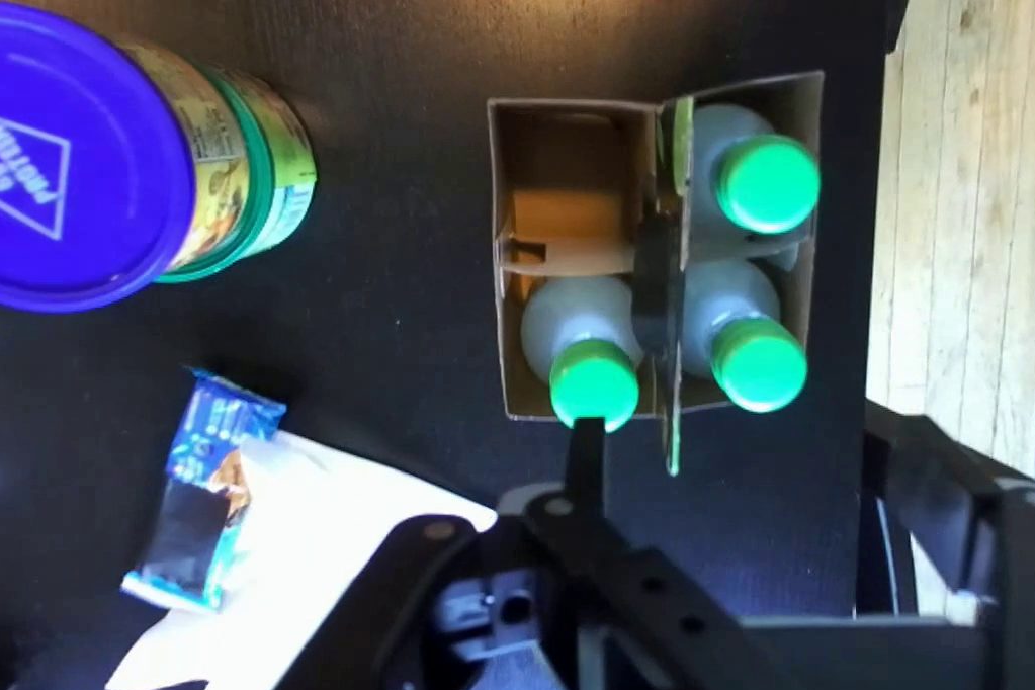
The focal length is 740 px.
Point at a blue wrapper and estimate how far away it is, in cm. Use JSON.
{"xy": [202, 486], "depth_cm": 36.7}
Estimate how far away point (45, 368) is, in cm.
36.0
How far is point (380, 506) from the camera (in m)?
0.388
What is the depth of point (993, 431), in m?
1.273
